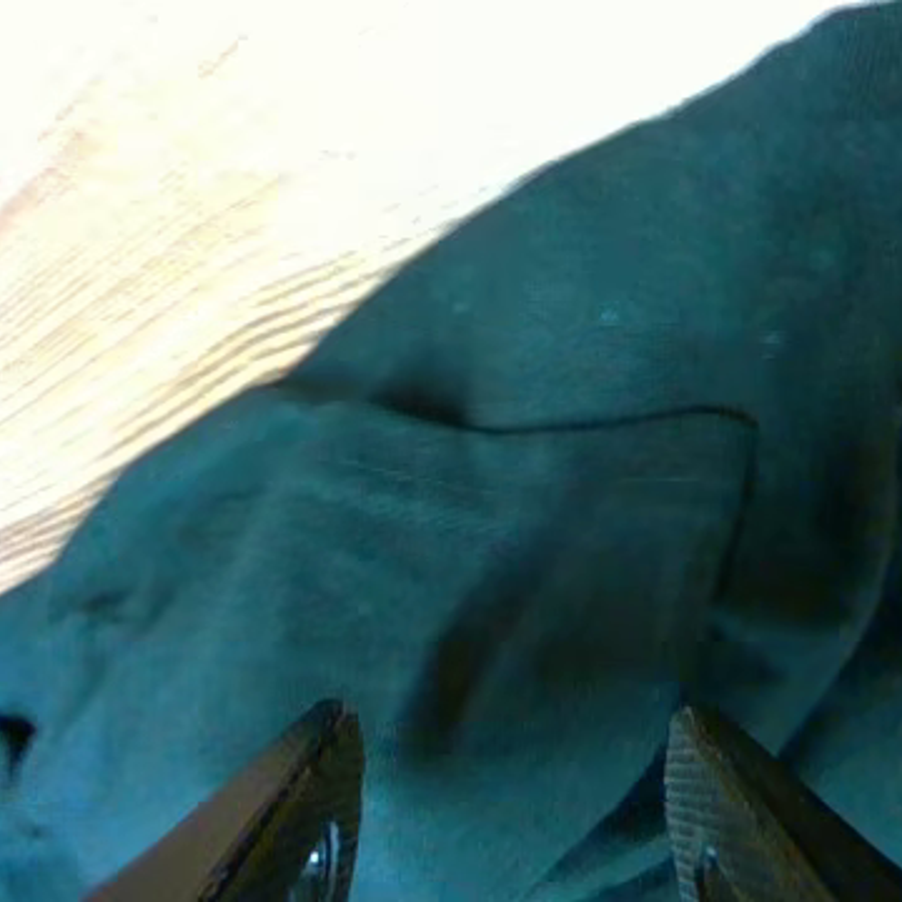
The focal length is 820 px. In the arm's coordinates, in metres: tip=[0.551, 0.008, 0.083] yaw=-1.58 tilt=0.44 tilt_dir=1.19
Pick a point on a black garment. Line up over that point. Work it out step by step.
Black garment: at (677, 462)
Spot straight below the gripper: (681, 511)
Error right in the picture ≈ 0.002 m
Error up in the picture ≈ 0.014 m
Picture right, in the arm's axes = (cos(yaw), sin(yaw)) = (cos(-1.58), sin(-1.58)) = (-0.009, -1.000)
Picture up, in the arm's axes = (-sin(yaw), cos(yaw)) = (1.000, -0.009)
Move = error right × picture right + error up × picture up = 0.002 × (-0.009, -1.000) + 0.014 × (1.000, -0.009) = (0.014, -0.002) m
Target = tip + move = (0.551, 0.008) + (0.014, -0.002) = (0.565, 0.006) m
Distance to move = √(0.014² + (-0.002)²) = 0.014 m
Lined up to begin with (within 0.02 m)? 0.014 < 0.02, so yes
